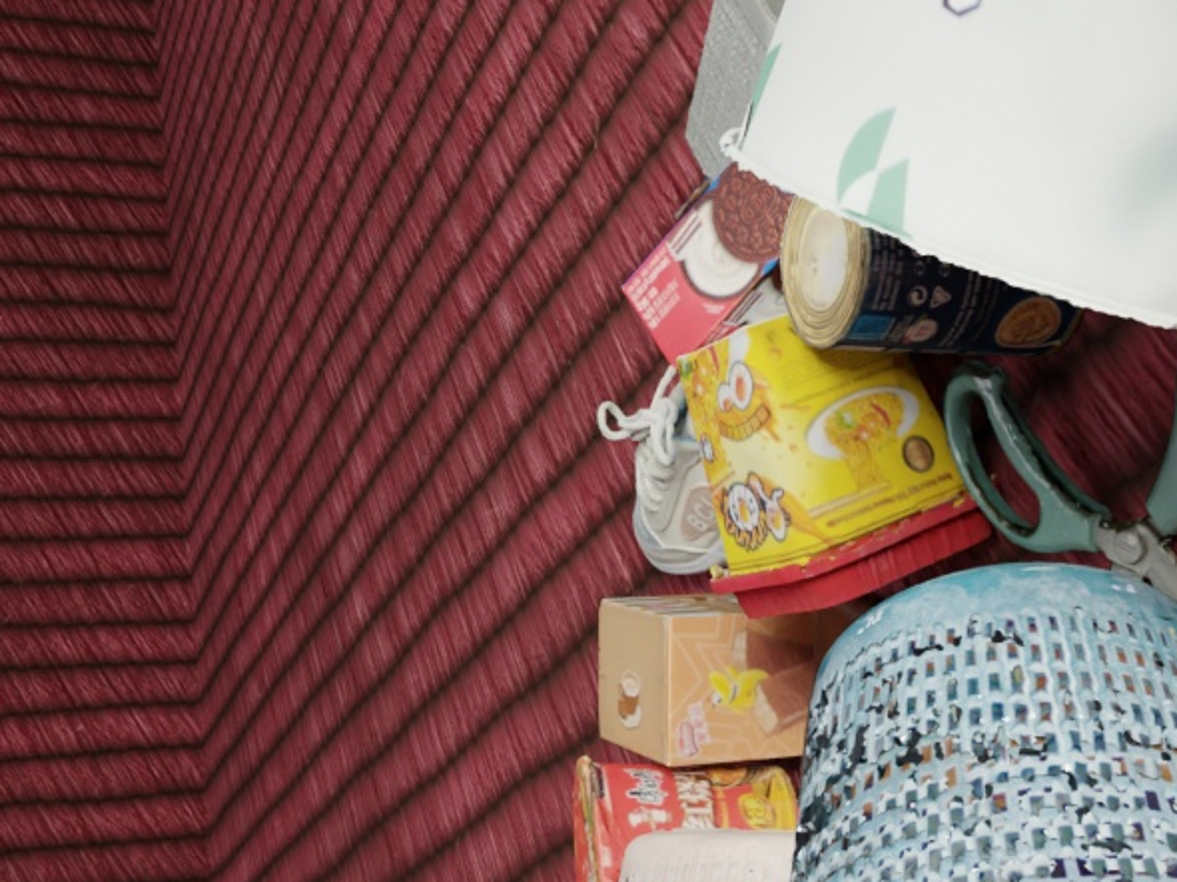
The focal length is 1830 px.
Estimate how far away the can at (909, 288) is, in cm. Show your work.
Endpoints: (781, 235), (1061, 344)
Physical span ~ 12.5 cm
Span in pixels = sqrt((1061 - 781)**2 + (344 - 235)**2) = 300 px
Depth = focal length * physical span / span in pixels = 1830 * 12.5 / 300 = 76.2 cm
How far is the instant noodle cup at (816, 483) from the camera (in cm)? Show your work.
Endpoints: (749, 325), (867, 593)
Physical span ~ 13.1 cm
Span in pixels = sqrt((867 - 749)**2 + (593 - 325)**2) = 293 px
Depth = focal length * physical span / span in pixels = 1830 * 13.1 / 293 = 81.8 cm
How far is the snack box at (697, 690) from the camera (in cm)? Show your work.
Endpoints: (596, 677), (814, 677)
Physical span ~ 11.6 cm
Span in pixels = 814 - 596 = 218 px
Depth = focal length * physical span / span in pixels = 1830 * 11.6 / 218 = 97.4 cm
